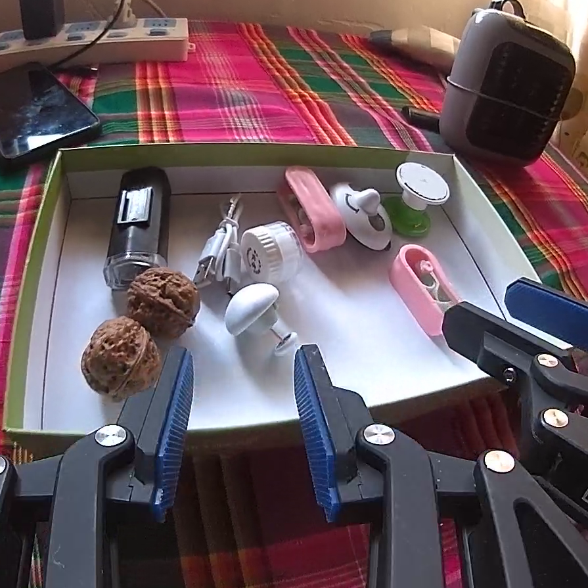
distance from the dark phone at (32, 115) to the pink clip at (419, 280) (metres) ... 0.279
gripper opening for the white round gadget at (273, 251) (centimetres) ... 2.8
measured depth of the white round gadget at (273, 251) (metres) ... 0.175
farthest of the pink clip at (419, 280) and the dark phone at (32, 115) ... dark phone
